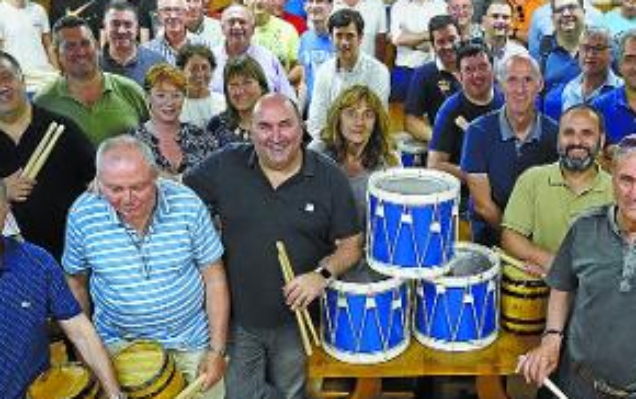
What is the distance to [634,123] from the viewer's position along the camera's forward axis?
403 cm

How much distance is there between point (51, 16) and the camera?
27.6ft

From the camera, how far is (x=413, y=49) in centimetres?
705

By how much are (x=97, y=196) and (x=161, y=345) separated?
2.00ft

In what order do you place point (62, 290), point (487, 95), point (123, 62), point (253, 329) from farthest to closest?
1. point (123, 62)
2. point (487, 95)
3. point (253, 329)
4. point (62, 290)

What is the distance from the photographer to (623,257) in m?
2.73

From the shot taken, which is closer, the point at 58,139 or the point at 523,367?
the point at 523,367

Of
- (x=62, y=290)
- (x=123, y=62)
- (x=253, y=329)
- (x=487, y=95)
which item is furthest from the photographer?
(x=123, y=62)

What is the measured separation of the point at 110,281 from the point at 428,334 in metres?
1.23

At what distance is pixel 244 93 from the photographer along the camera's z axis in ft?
14.4

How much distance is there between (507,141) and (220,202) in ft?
4.46

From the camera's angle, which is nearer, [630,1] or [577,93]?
[577,93]

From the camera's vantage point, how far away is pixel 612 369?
2849 millimetres

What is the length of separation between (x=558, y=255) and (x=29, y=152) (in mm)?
2431

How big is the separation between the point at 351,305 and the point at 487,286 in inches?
20.9

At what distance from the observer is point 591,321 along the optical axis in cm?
284

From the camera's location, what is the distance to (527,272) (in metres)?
3.23

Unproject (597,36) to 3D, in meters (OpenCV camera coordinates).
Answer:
(1.54, -0.90, 4.51)

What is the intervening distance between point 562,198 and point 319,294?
1.05 m

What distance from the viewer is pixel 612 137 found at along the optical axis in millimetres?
4081

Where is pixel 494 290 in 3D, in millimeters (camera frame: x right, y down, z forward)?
(689, 355, 3155)

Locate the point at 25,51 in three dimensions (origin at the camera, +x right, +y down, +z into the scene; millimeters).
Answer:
(-2519, -1266, 7619)

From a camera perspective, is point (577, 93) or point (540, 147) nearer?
point (540, 147)
